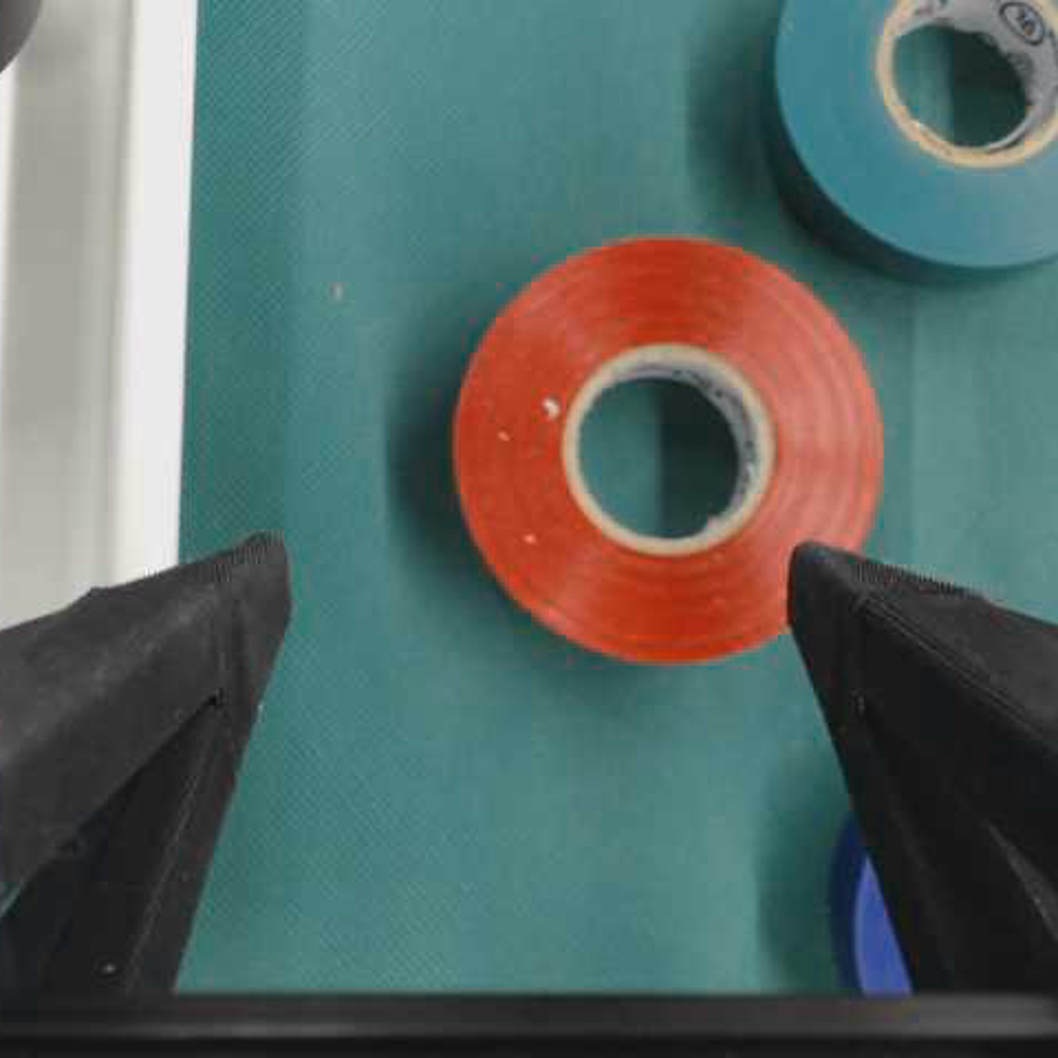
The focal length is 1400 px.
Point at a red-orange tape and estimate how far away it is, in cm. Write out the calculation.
Location: (691, 309)
Endpoints: (521, 602), (807, 293)
Size in pixels = √((807 − 521)² + (602 − 293)²) = 421 px
Physical size ≈ 7.3 cm
Distance from the camera = focal length × physical size ÷ size in pixels = 1400 × 7.3 ÷ 421 = 24.3 cm
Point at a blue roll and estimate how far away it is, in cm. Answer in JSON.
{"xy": [915, 199], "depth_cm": 24.9}
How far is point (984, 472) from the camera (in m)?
0.263
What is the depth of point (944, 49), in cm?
26.9
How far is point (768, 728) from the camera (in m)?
0.257
